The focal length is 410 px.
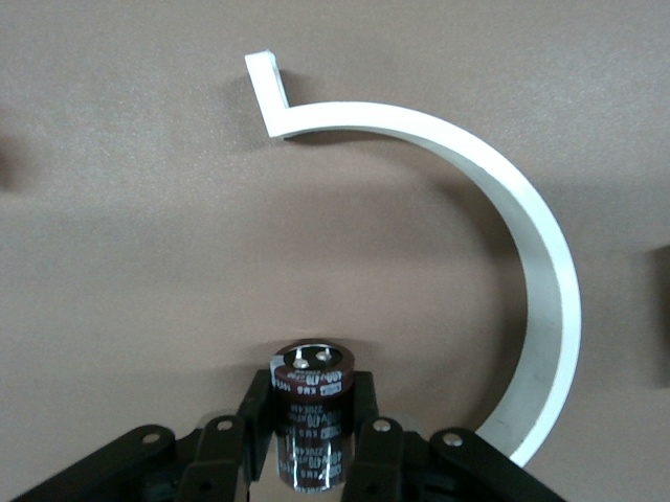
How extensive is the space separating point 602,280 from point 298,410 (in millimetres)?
131

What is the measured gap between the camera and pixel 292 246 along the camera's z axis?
0.520ft

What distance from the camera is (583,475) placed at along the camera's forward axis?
181 mm

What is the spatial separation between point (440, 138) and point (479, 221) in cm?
4.4

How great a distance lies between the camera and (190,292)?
16.1 cm

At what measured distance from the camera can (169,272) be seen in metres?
0.16

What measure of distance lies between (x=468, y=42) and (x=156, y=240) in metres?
0.14

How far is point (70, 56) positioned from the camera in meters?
0.14

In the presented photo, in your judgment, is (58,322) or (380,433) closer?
(380,433)

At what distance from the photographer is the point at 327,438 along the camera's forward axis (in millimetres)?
135

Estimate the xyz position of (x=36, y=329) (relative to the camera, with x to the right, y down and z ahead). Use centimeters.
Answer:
(-12.2, 3.0, 16.2)

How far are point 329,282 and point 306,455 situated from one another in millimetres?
62

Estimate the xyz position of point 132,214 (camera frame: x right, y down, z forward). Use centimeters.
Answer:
(-7.9, -1.6, 15.5)

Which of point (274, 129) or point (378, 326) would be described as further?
point (378, 326)

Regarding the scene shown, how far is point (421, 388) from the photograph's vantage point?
0.560ft

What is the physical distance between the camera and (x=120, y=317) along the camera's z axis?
0.16 metres

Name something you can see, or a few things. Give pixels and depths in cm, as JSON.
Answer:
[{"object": "dark brown capacitor", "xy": [311, 403], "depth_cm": 13.2}]

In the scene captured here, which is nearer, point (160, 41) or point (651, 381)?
point (160, 41)
